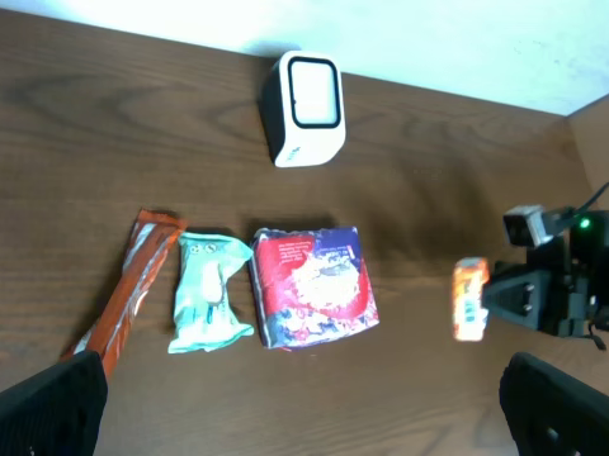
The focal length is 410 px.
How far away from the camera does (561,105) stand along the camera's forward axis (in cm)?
92.1

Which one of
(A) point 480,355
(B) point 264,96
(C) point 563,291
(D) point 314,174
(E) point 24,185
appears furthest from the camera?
(A) point 480,355

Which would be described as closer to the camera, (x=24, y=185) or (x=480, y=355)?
(x=24, y=185)

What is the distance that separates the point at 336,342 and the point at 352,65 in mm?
414

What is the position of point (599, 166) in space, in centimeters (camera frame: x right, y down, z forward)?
(66.9, -14.0, 93.0)

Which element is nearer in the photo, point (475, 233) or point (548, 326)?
point (548, 326)

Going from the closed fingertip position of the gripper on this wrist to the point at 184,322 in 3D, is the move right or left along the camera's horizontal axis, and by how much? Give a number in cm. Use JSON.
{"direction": "left", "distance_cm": 11.3}

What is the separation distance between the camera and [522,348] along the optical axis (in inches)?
26.21

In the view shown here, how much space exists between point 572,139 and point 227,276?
930 millimetres

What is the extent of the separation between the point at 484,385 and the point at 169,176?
523 millimetres

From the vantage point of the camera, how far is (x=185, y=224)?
0.43 m

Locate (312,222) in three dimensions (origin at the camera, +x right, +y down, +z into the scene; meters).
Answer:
(0.011, -0.007, 0.534)

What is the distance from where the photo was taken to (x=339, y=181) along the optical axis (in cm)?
57.5

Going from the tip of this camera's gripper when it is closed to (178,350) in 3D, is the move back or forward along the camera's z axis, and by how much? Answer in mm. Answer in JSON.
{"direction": "forward", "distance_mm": 292}

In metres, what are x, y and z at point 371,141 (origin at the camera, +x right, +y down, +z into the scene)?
(0.102, -0.133, 0.630)

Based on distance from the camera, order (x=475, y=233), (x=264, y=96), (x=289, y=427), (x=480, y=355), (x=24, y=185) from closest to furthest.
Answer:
(x=24, y=185)
(x=289, y=427)
(x=264, y=96)
(x=480, y=355)
(x=475, y=233)

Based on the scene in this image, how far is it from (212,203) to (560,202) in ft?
2.44

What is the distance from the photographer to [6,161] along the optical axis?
0.38 metres

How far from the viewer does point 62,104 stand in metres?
0.42

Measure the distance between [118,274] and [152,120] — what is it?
0.18 metres

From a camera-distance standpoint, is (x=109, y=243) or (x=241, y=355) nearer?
(x=109, y=243)

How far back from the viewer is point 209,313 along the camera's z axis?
1.303 ft

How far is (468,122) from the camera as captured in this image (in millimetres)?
774

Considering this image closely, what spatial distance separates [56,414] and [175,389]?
1.160ft

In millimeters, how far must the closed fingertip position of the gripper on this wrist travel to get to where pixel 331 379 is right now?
415

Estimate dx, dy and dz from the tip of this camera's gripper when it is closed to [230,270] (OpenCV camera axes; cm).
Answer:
(-7.6, 1.0, 33.3)

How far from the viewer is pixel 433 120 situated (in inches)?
28.36
